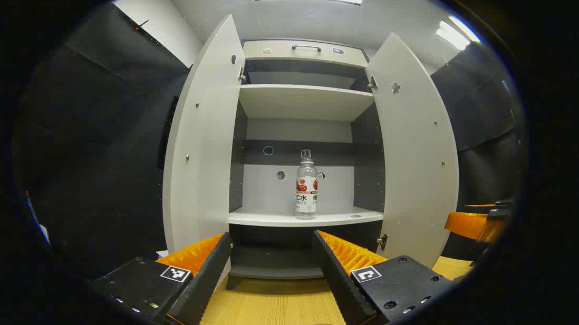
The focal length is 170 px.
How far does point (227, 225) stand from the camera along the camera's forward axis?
0.376 metres

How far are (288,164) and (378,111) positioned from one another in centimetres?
41.0

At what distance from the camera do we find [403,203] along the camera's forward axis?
13.77 inches

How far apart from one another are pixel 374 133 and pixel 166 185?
1.937 ft

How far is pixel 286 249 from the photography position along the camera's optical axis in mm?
589

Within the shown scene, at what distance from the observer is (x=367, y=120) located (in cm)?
56.4

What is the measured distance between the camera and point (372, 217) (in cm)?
41.5

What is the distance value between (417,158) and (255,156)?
568 mm

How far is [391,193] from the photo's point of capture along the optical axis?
41.2 cm

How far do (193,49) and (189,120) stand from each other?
1.992 meters

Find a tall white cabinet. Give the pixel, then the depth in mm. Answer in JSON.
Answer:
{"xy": [305, 99], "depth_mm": 544}

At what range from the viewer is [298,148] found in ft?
2.260

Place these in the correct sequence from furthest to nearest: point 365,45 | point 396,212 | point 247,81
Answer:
point 365,45, point 247,81, point 396,212

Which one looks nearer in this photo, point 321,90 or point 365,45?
point 321,90

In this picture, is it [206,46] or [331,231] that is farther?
[331,231]

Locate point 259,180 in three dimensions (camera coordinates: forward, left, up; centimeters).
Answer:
(66.5, 12.1, -8.5)

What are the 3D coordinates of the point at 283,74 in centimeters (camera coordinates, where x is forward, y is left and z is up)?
(59.7, 1.6, 40.7)

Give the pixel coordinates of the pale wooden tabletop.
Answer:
(263, 309)

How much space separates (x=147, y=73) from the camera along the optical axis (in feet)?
1.699
